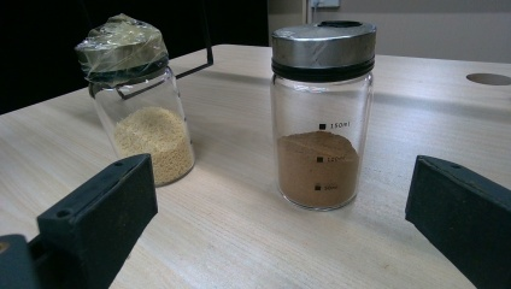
Work out how far the silver lid located at (329, 45) is from the salt jar located at (123, 54).
Options: 56 millimeters | 120 millimeters | 26 millimeters | 12 millimeters
Answer: 120 millimeters
Would you mind estimating how wide the salt jar located at (123, 54) is?
Options: 56 millimeters | 28 millimeters
Answer: 56 millimeters
Which is nearer to the camera, would you say: the salt jar located at (123, 54) or the silver lid located at (329, 45)?
Options: the silver lid | the salt jar
Answer: the silver lid
